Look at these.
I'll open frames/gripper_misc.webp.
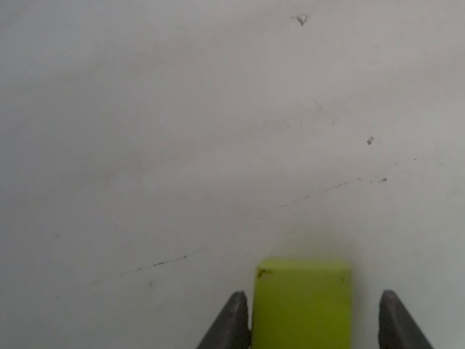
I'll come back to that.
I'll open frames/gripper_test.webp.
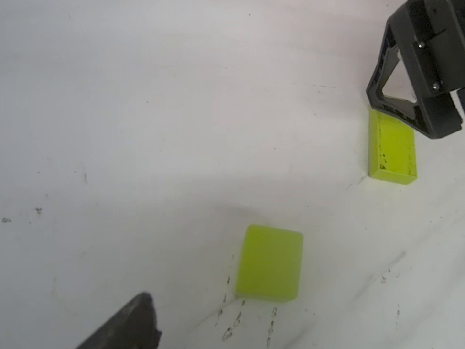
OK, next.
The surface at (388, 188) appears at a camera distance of 21 cm.
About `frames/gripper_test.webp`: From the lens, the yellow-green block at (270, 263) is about 17 cm away.
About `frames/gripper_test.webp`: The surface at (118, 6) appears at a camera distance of 25 cm.
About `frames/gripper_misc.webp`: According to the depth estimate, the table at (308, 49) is 12 cm from the camera.
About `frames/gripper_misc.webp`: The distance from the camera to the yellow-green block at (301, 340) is 10 cm.
